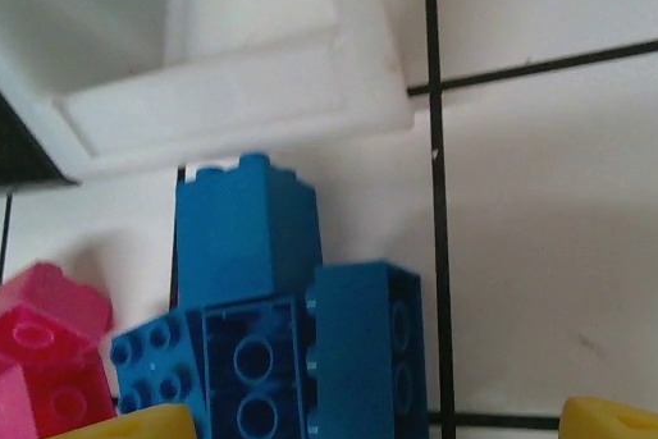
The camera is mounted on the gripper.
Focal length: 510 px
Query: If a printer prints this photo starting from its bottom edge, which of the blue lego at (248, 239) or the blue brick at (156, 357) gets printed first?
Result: the blue brick
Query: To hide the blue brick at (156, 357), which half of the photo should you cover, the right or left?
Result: left
